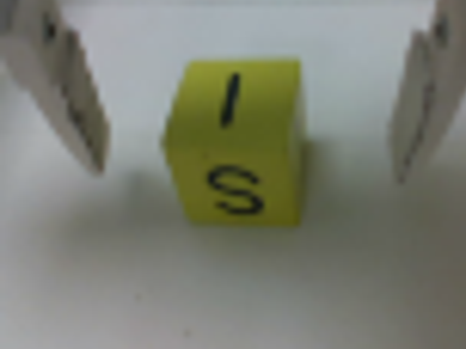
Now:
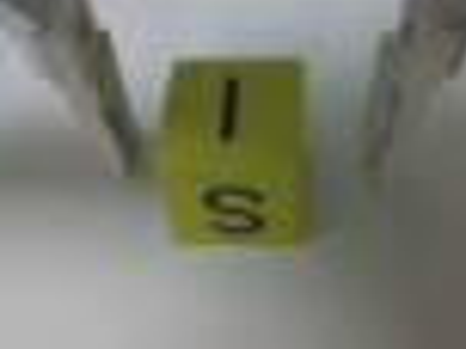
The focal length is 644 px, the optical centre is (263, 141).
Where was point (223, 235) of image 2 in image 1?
[228, 216]
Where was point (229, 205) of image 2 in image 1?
[230, 186]
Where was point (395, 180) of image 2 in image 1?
[393, 172]
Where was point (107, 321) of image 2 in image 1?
[125, 287]
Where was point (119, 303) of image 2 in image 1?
[137, 272]
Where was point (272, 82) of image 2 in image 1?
[270, 78]
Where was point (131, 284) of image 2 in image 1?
[149, 257]
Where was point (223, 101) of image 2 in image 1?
[226, 93]
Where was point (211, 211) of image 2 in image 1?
[215, 192]
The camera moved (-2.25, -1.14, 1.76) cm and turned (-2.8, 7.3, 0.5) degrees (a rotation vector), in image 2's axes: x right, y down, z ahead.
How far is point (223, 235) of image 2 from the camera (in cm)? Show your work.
Same point in image 1: (228, 216)
Lens distortion: small
With the camera's turn undone = (228, 216) rotated by (2.8, -7.3, -0.5) degrees = (146, 186)
Shift in x = 146 - 223 = -77 px
Pixels from centre = 146 - 263 = -117 px
Depth = (focal length · move right - pixels from centre · move ahead) / shift = (644 · (-2.25) - (-117) · 1.76) / (-77) = (-1449 - (-205.92)) / (-77) = -1243.08 / (-77) = 16.1 cm
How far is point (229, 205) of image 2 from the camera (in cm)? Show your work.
Same point in image 1: (230, 186)
Lens distortion: small
With the camera's turn undone = (230, 186) rotated by (2.8, -7.3, -0.5) degrees = (147, 155)
Shift in x = 147 - 229 = -82 px
Pixels from centre = 147 - 263 = -116 px
Depth = (focal length · move right - pixels from centre · move ahead) / shift = (644 · (-2.25) - (-116) · 1.76) / (-82) = (-1449 - (-204.16)) / (-82) = -1244.84 / (-82) = 15.2 cm
